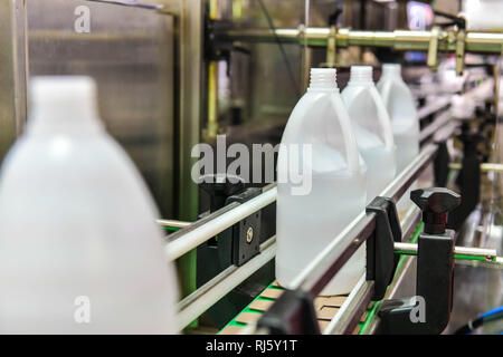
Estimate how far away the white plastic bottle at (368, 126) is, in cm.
132.0
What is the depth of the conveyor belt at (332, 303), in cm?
96.7
